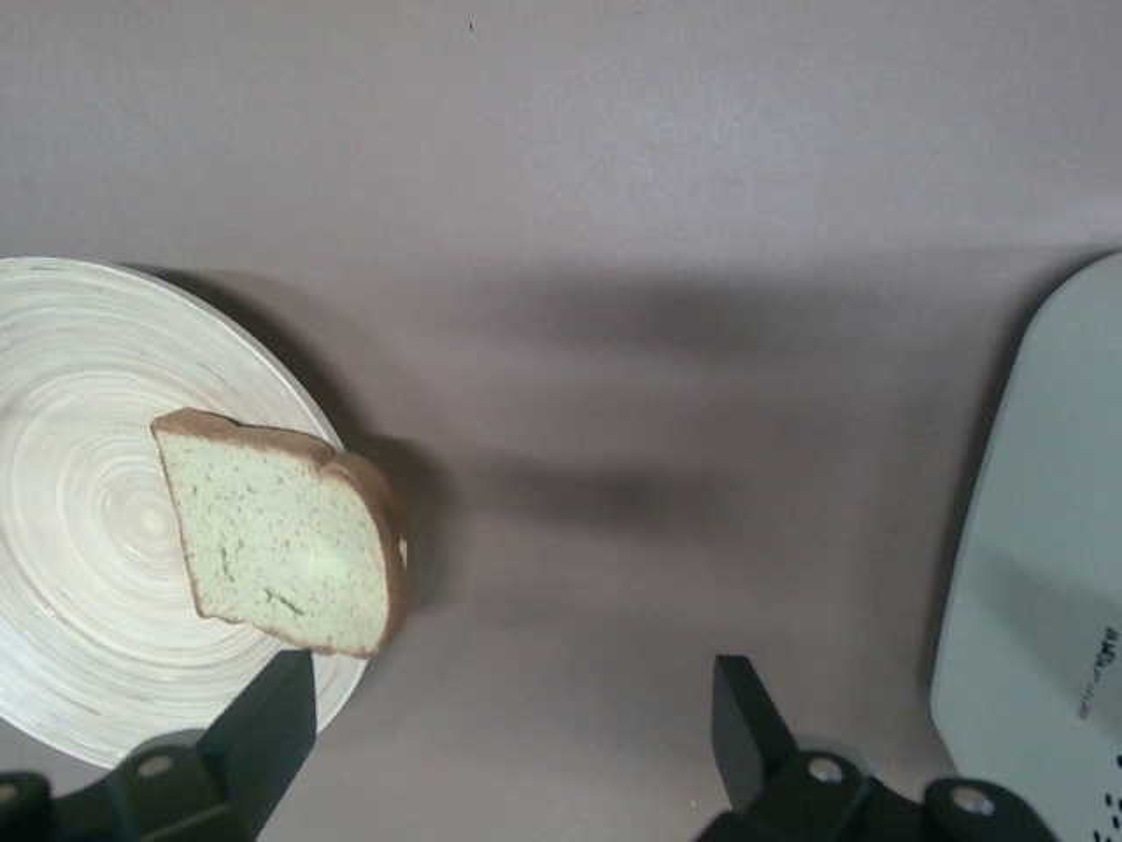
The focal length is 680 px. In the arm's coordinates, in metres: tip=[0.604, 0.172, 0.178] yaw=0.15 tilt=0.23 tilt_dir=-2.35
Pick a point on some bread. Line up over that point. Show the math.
Bread: pixel (290, 521)
Where the gripper would land: (608, 452)
Offset right in the image ≈ -0.147 m
Offset up in the image ≈ -0.026 m
Image right, in the arm's axes = (cos(yaw), sin(yaw)) = (cos(0.15), sin(0.15)) = (0.989, 0.149)
Image up, in the arm's axes = (-sin(yaw), cos(yaw)) = (-0.149, 0.989)
Move = offset right × image right + offset up × image up = -0.147 × (0.989, 0.149) + (-0.026) × (-0.149, 0.989) = (-0.142, -0.048) m
Target = tip + move = (0.604, 0.172) + (-0.142, -0.048) = (0.462, 0.124) m
Distance to move = √((-0.142)² + (-0.048)²) = 0.150 m
Lined up before moving (within 0.02 m)? 0.150 ≥ 0.02, so no
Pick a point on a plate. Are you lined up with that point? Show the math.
Plate: pixel (111, 662)
Where the gripper would land: (608, 452)
Offset right in the image ≈ -0.302 m
Offset up in the image ≈ -0.144 m
Image right, in the arm's axes = (cos(yaw), sin(yaw)) = (cos(0.15), sin(0.15)) = (0.989, 0.149)
Image up, in the arm's axes = (-sin(yaw), cos(yaw)) = (-0.149, 0.989)
Move = offset right × image right + offset up × image up = -0.302 × (0.989, 0.149) + (-0.144) × (-0.149, 0.989) = (-0.277, -0.187) m
Target = tip + move = (0.604, 0.172) + (-0.277, -0.187) = (0.327, -0.015) m
Distance to move = √((-0.277)² + (-0.187)²) = 0.334 m
Lined up (within 0.02 m)? 0.334 ≥ 0.02, so no
